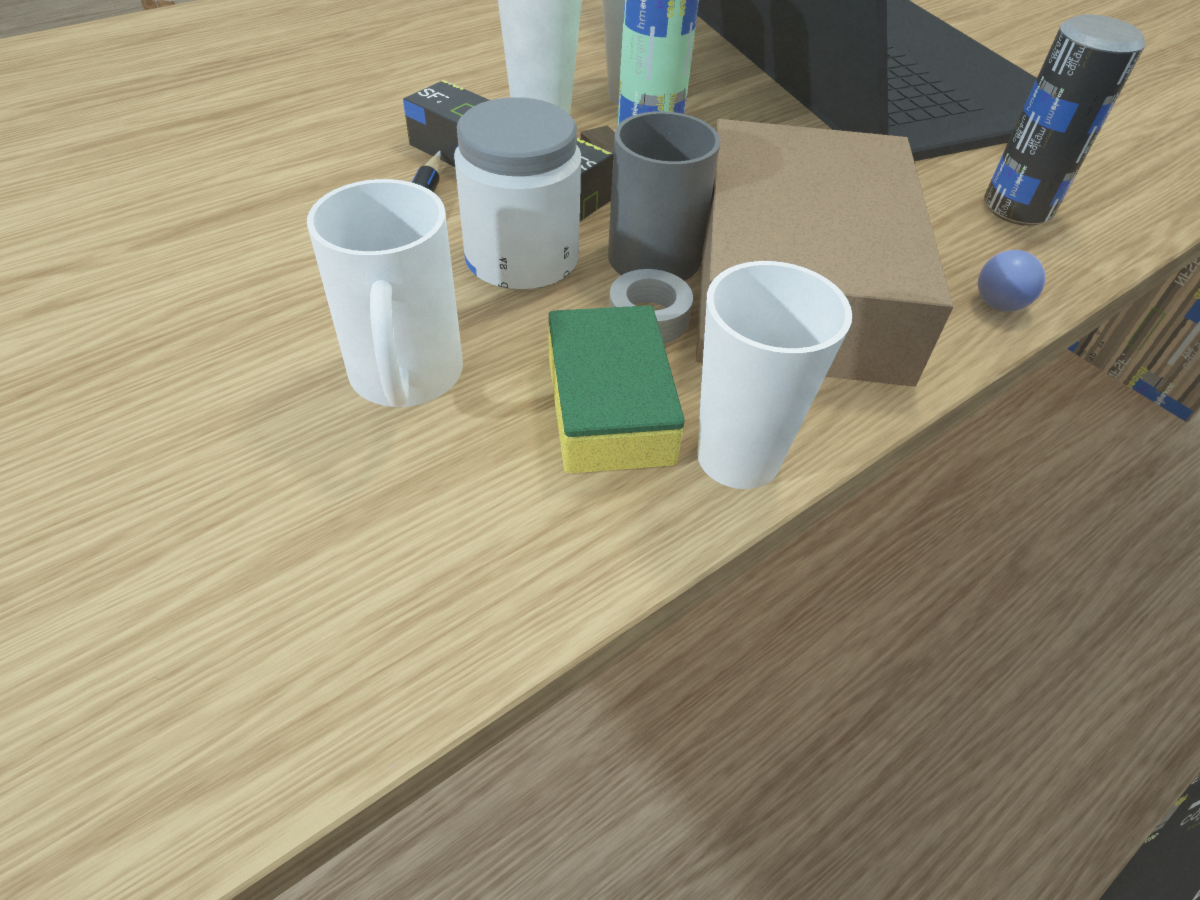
1. So how far away from us is the mug at (661, 192) in this picture in inches?
19 inches
2. what is distance of the laptop at (850, 69) to the camera
I need it in inches.
24 inches
3. Tell me the distance from the camera to the spot at pixel (675, 740). I need it in inches.
40 inches
